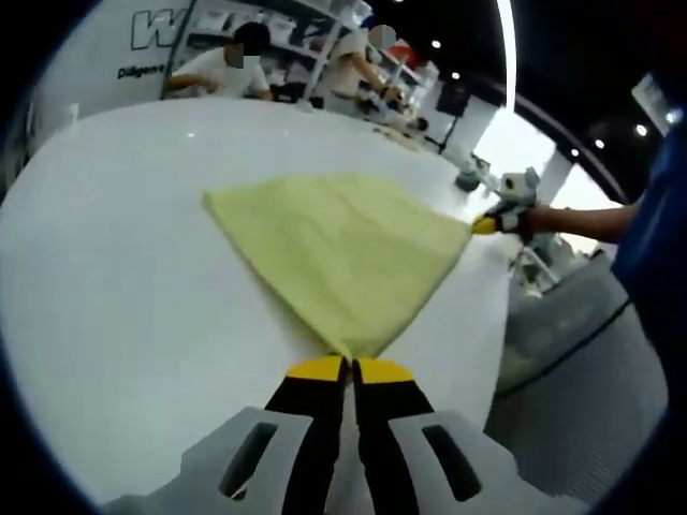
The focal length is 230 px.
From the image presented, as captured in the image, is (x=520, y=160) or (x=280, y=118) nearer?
(x=280, y=118)

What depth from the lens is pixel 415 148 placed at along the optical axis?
1263mm

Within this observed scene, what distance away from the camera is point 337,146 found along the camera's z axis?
1.827 ft

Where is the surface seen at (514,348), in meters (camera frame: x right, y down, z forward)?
(0.194, 0.105, 0.199)

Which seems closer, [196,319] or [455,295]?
[196,319]

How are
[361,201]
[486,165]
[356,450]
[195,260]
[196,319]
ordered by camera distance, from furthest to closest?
[486,165]
[361,201]
[195,260]
[196,319]
[356,450]

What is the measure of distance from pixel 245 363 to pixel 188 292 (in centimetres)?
6.4

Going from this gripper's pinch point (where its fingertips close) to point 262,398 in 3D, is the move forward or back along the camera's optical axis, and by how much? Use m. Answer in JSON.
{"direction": "back", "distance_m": 0.021}

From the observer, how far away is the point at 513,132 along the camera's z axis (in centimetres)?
351.9

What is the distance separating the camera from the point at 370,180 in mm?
415

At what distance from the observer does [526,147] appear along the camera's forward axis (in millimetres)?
3453

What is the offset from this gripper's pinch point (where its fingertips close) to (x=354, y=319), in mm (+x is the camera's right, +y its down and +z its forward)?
(7, -5, 43)

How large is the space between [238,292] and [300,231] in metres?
0.090

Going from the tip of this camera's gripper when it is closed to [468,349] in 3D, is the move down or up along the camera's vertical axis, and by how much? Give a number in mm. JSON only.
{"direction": "down", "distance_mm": 38}

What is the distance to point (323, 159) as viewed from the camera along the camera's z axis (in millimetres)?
421

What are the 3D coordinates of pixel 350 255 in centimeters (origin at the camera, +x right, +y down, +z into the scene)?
(0.1, -0.3, 21.8)

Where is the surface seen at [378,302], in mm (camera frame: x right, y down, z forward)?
(25, 37, 189)

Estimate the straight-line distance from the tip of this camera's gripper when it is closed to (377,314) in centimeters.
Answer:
6.0

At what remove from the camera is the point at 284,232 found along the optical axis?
0.207m

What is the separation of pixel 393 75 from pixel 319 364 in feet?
12.982

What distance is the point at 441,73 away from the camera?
3709 mm

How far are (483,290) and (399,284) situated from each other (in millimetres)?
160

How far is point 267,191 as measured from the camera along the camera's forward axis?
248mm

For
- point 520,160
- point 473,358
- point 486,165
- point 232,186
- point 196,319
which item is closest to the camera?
point 196,319

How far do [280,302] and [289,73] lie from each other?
10.223 feet

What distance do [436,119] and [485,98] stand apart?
1458 mm

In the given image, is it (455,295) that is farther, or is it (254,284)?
(455,295)
